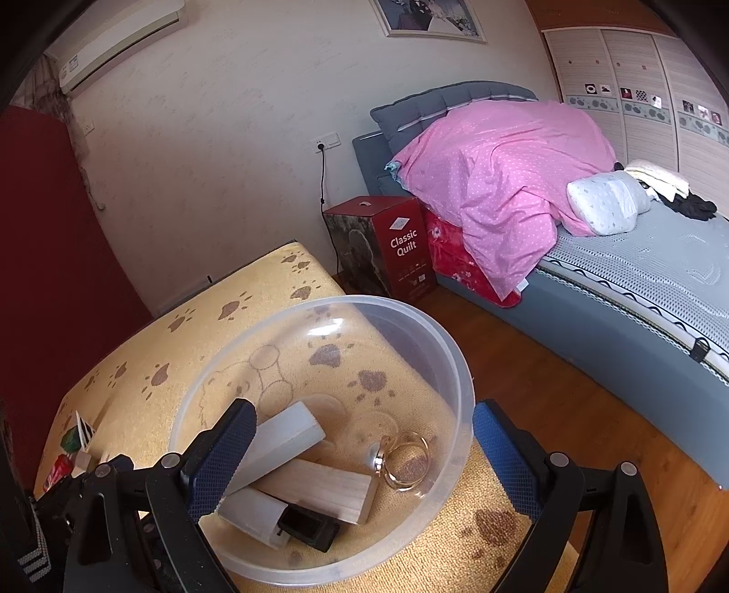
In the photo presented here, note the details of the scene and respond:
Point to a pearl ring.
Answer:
(401, 461)

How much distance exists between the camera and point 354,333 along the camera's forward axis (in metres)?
0.26

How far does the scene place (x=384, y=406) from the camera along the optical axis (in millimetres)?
190

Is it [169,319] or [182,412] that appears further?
[169,319]

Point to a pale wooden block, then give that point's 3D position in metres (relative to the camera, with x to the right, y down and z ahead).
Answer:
(328, 488), at (-0.021, 0.093, 0.137)

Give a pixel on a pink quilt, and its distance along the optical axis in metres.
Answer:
(501, 183), 0.796 metres

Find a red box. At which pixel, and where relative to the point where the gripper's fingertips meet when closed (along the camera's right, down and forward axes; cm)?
(392, 247), offset (11.7, -37.6, 111.2)

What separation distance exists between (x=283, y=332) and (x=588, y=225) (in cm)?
108.1

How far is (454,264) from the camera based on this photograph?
4.031 ft

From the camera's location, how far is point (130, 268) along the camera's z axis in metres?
1.17

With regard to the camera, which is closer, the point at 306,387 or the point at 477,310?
the point at 306,387

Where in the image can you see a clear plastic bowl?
(460, 365)

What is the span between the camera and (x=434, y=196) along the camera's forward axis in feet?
3.77

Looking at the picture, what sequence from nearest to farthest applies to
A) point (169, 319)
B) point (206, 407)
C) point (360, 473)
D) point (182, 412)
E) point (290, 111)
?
point (360, 473) → point (182, 412) → point (206, 407) → point (169, 319) → point (290, 111)

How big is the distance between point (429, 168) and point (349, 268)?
713 mm

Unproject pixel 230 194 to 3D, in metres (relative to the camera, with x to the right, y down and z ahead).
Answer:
(-0.740, -0.695, 1.294)

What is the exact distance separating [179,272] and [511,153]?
1705mm

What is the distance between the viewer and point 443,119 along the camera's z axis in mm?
1239

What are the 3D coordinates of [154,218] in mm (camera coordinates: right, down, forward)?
(-1160, -567, 1137)

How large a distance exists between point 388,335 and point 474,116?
138.3 centimetres

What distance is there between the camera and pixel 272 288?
1.276 feet

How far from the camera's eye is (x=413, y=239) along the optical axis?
50.42 inches

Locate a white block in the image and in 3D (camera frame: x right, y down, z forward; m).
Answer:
(285, 434), at (-0.049, 0.068, 0.157)
